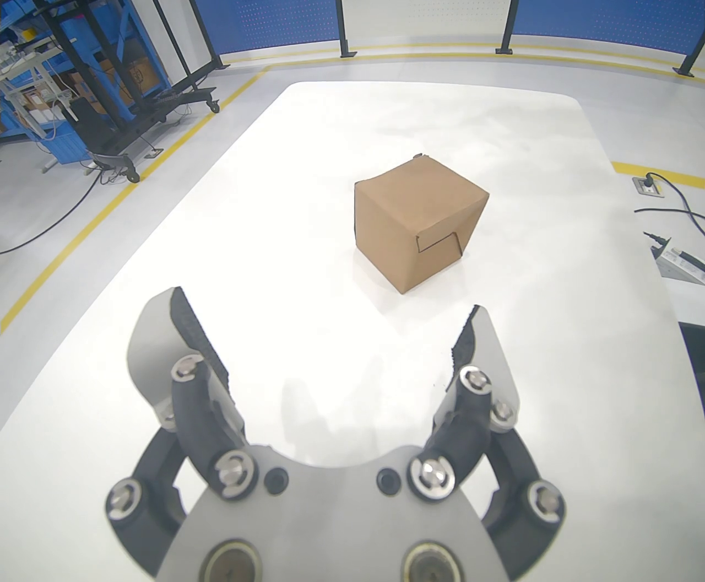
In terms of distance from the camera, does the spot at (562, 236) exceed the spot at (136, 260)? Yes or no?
no
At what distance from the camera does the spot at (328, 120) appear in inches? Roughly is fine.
about 19 inches
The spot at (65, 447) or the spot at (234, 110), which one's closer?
the spot at (65, 447)
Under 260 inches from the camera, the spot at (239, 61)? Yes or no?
yes
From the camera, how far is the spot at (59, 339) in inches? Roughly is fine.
about 41 inches
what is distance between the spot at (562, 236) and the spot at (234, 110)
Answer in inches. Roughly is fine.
about 104 inches
